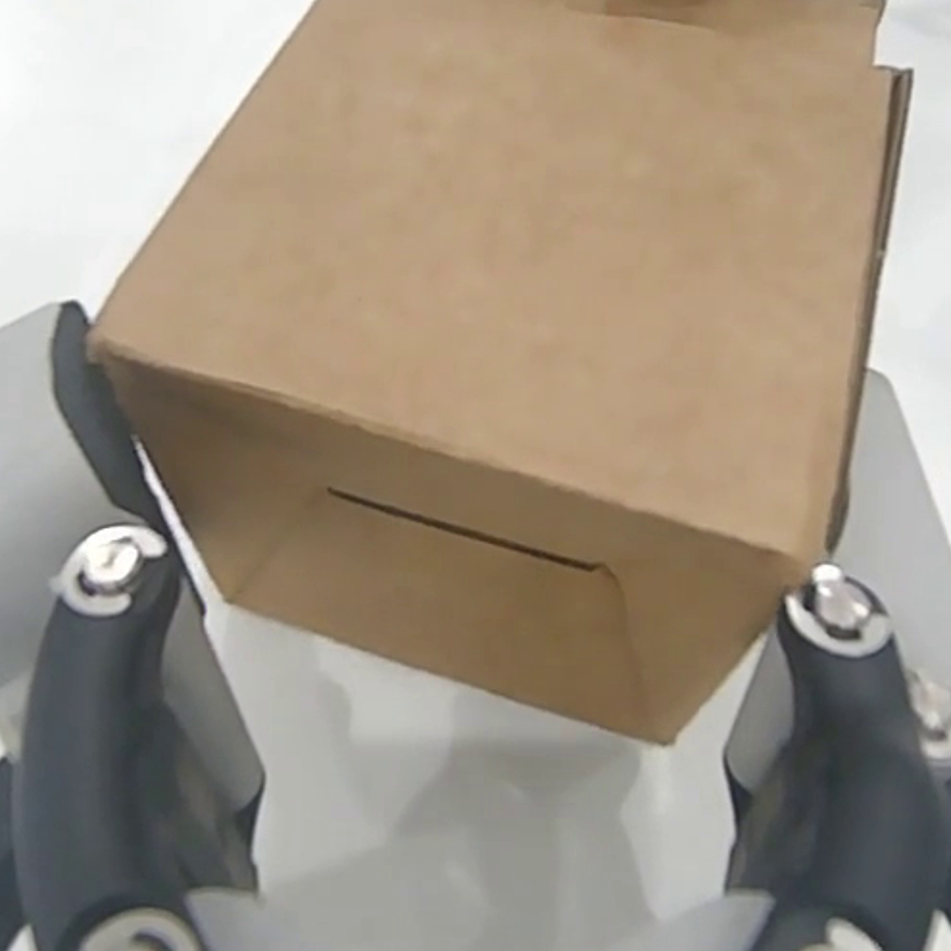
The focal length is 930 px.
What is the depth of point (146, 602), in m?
0.082
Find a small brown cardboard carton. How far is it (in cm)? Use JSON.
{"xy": [490, 346], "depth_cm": 9.2}
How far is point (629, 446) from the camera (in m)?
0.088
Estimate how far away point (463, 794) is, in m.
0.148
